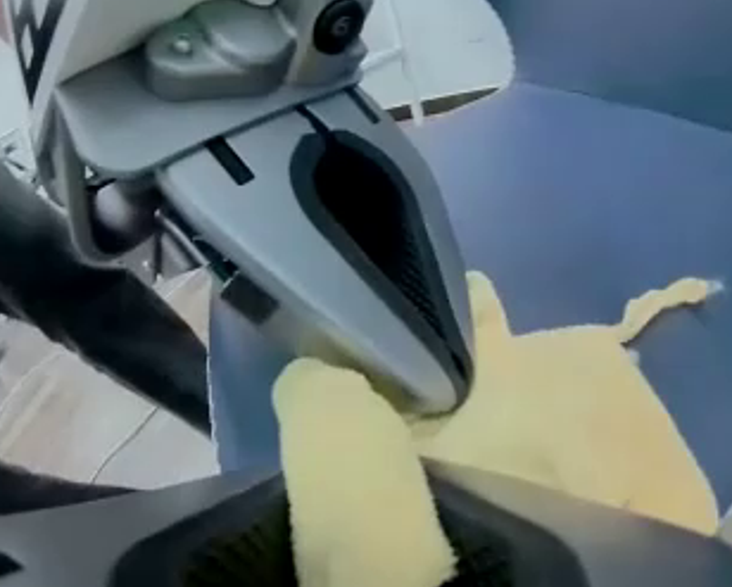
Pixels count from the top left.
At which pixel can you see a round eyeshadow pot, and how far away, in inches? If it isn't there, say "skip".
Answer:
skip
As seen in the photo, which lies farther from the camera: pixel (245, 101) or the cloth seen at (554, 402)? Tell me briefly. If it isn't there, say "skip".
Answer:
The cloth seen at (554, 402).
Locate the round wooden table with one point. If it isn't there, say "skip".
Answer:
skip
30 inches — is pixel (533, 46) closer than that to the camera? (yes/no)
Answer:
Yes
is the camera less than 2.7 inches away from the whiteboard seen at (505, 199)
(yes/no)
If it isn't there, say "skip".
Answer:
skip
